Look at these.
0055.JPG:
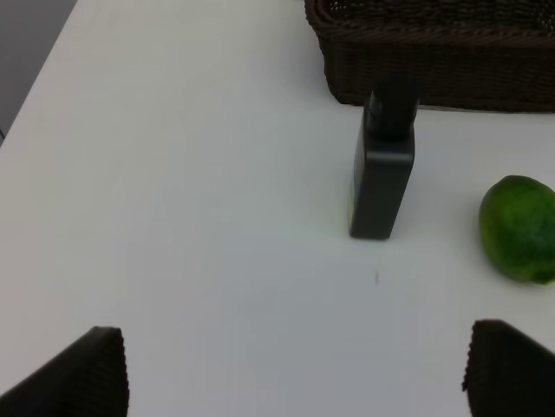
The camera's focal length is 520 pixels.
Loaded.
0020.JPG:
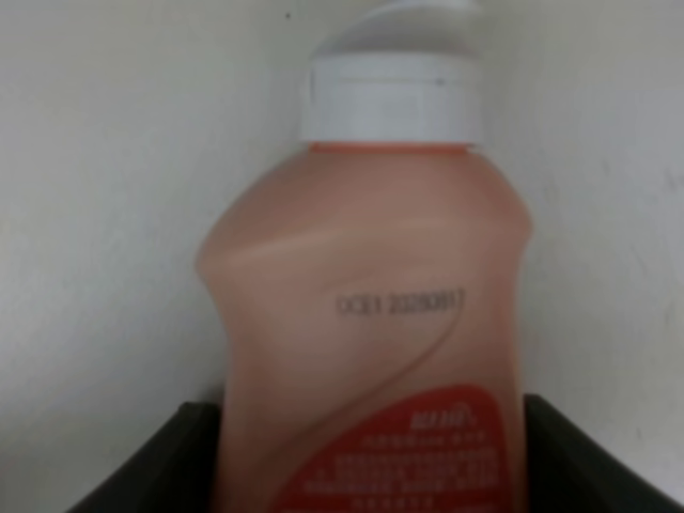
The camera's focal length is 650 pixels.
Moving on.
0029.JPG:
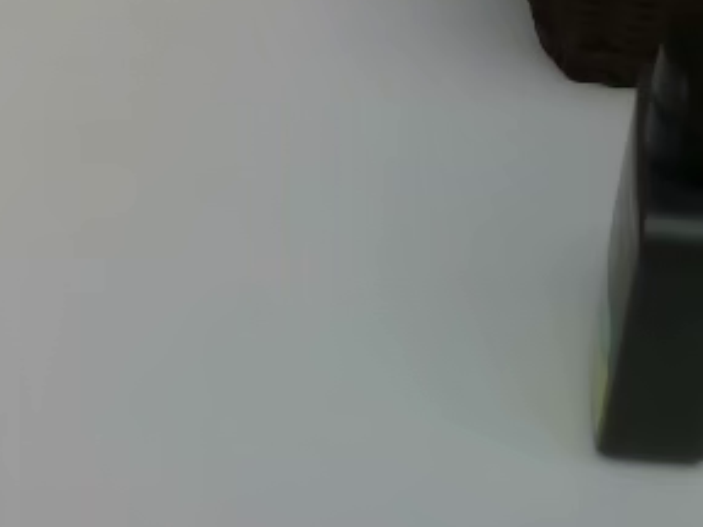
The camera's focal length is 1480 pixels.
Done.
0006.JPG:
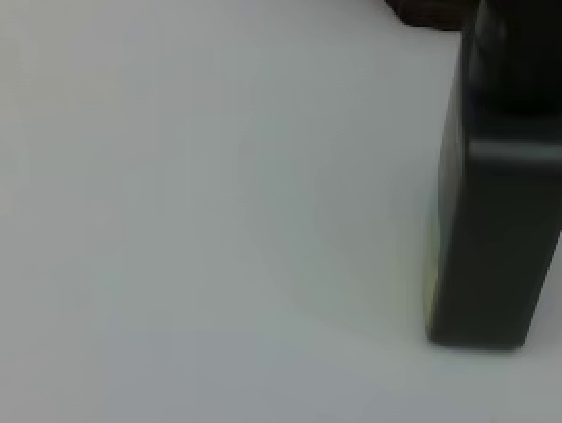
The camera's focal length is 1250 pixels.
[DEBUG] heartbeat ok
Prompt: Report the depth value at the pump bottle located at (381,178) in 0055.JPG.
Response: 36.1 centimetres

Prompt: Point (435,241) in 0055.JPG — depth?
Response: 43.5 centimetres

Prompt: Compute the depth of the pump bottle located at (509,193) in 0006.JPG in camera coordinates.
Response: 35.9 centimetres

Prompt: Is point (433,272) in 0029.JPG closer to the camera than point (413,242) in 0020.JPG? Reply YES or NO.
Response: NO

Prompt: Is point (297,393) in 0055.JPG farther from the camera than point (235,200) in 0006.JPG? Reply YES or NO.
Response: NO

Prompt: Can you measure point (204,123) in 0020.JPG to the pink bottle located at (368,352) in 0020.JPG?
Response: 5.0 centimetres

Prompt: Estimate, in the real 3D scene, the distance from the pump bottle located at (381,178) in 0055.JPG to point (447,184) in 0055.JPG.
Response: 13.5 centimetres

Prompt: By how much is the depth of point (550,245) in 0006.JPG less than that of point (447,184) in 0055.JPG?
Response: 9.3 centimetres

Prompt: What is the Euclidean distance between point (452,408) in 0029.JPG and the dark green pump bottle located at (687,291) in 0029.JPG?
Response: 10.3 centimetres

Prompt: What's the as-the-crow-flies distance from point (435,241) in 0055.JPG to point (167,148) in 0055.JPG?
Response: 25.1 centimetres

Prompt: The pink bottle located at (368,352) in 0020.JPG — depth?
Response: 8.5 centimetres

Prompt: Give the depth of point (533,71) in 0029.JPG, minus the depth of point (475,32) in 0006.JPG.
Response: 17.3 centimetres

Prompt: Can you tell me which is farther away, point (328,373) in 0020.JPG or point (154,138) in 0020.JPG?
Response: point (154,138) in 0020.JPG

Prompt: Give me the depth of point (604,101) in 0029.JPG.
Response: 52.3 centimetres

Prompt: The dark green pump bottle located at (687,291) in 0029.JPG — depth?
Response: 35.9 centimetres

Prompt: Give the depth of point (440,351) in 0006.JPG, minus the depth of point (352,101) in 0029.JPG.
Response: -9.1 centimetres

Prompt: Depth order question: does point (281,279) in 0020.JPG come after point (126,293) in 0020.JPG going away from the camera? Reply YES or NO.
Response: NO

